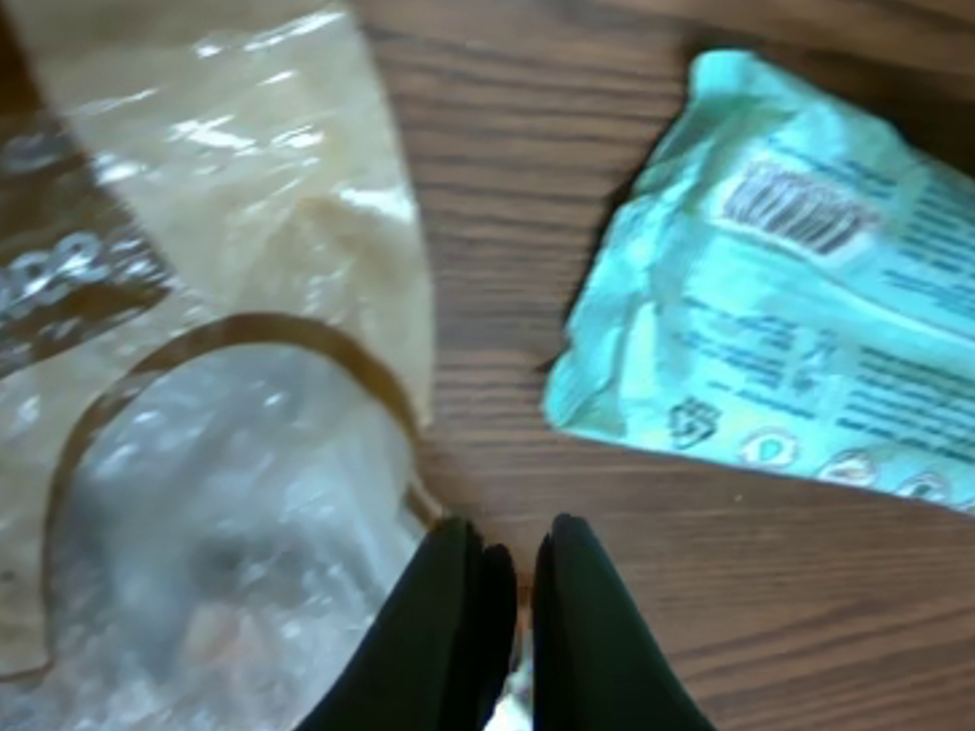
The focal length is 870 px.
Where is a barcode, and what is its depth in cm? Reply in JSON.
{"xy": [786, 202], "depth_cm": 15.7}
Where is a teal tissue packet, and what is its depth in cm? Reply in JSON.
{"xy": [863, 322], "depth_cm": 16.5}
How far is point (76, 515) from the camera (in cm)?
15.7
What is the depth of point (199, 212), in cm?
14.1
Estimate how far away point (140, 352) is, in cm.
15.0
